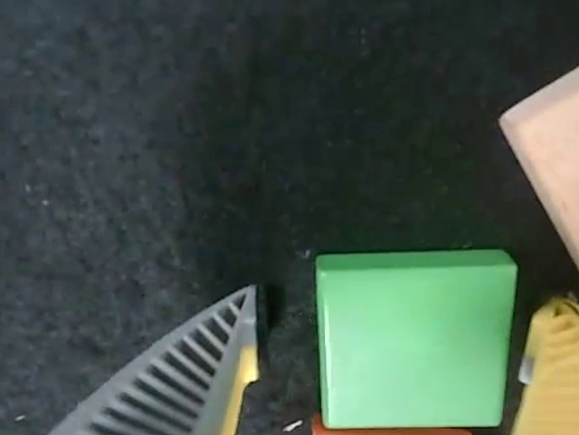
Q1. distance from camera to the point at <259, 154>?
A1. 0.104 m

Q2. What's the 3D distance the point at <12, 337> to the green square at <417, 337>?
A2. 0.082 m

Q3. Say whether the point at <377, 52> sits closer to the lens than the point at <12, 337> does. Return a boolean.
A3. true

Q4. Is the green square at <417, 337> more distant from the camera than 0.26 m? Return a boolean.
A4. false

